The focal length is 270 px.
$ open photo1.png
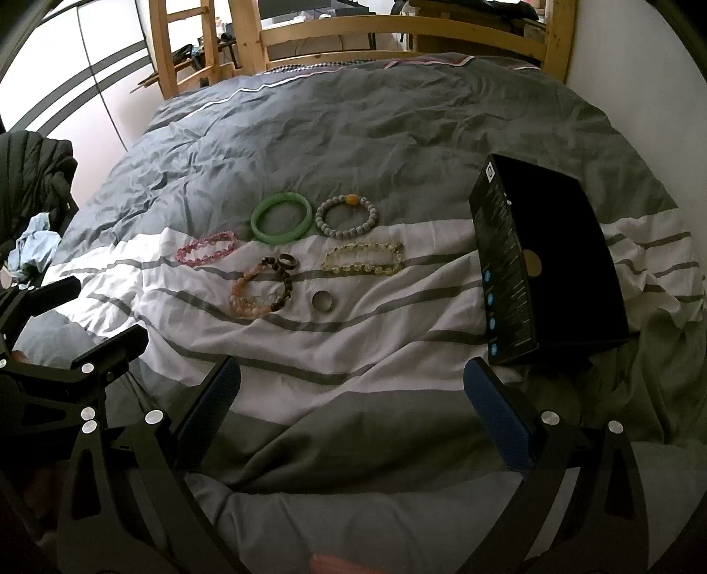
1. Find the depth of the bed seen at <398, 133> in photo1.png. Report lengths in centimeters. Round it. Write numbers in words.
thirty-six centimetres
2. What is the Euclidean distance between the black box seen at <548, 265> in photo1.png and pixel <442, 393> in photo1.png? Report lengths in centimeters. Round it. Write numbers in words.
seventeen centimetres
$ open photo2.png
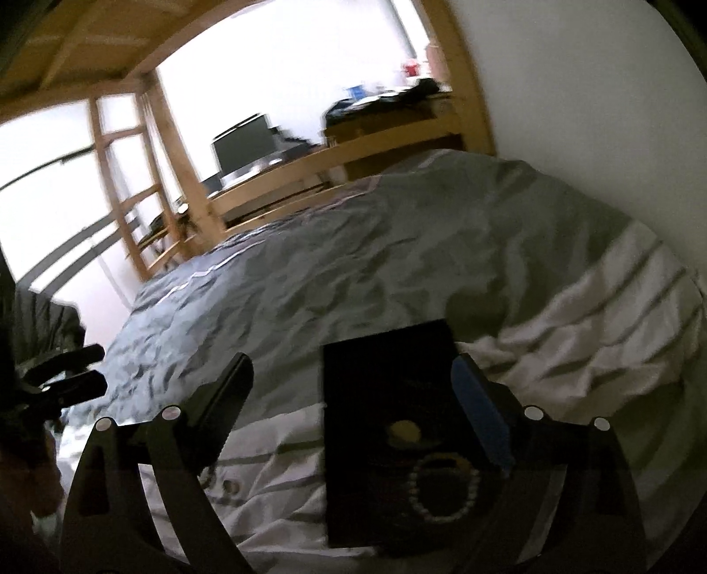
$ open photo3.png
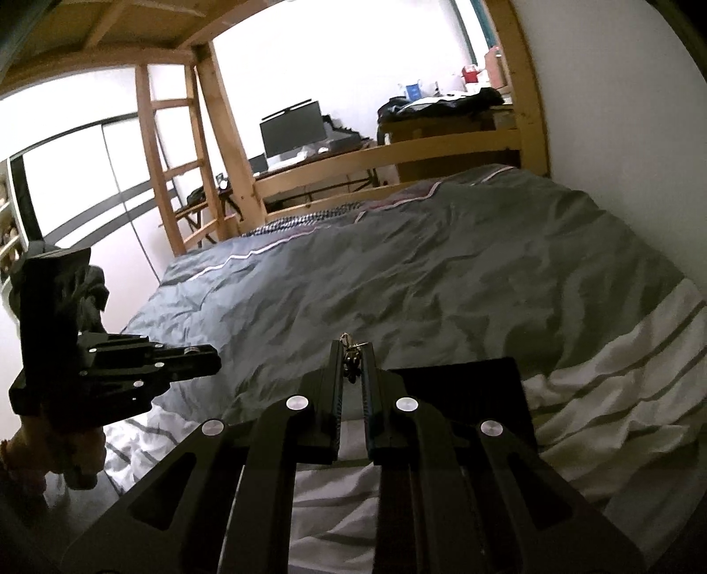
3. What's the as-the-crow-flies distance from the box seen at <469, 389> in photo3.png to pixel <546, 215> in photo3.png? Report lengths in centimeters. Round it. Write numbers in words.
forty centimetres
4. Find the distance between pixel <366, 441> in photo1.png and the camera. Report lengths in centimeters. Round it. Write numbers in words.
sixteen centimetres
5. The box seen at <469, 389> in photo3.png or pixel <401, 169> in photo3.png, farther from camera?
pixel <401, 169> in photo3.png
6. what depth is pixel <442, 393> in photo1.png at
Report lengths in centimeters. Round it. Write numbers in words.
eighteen centimetres
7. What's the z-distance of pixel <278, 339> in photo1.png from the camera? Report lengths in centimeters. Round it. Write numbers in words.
twenty-three centimetres
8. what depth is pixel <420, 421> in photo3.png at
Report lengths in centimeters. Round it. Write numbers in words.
seven centimetres
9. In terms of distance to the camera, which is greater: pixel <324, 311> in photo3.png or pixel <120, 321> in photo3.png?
pixel <120, 321> in photo3.png
